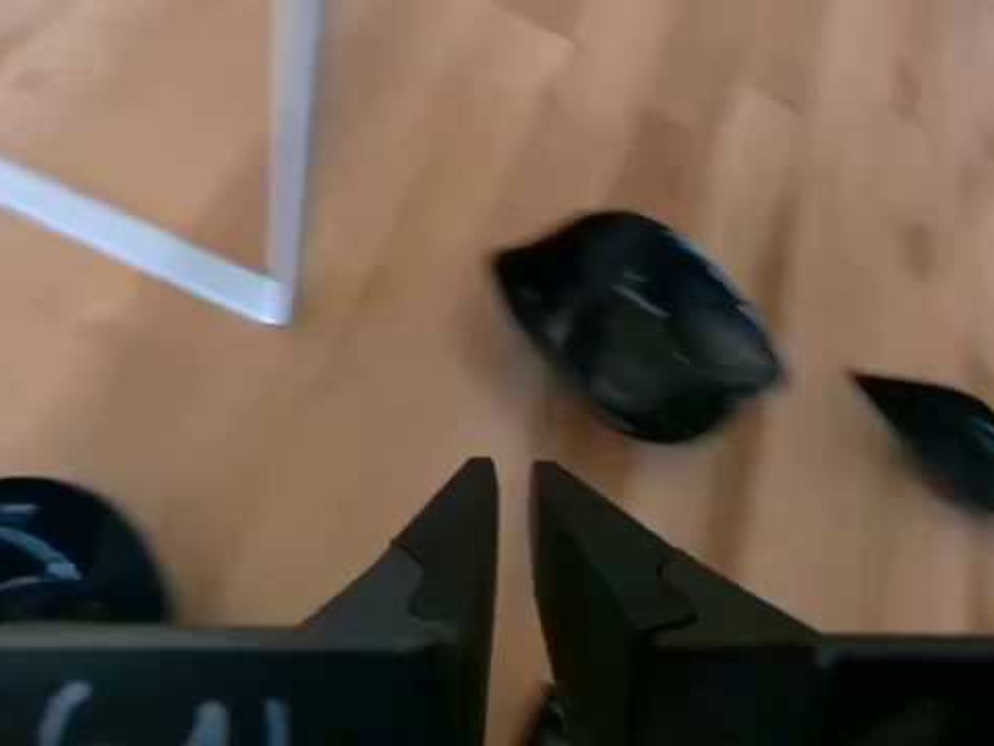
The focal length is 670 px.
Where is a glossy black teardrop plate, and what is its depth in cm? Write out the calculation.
Location: (634, 318)
Opposite edges: (562, 229), (721, 420)
Span in pixels = sqrt((721 - 562)^2 + (420 - 229)^2) = 249 px
True span: about 8.6 cm
Depth = focal length * true span / span in pixels = 670 * 8.6 / 249 = 23.1 cm
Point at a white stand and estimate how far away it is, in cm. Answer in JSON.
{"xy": [253, 293], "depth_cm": 23.0}
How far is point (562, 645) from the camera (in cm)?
8.5
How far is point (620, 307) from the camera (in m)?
0.234
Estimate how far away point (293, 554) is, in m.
0.199
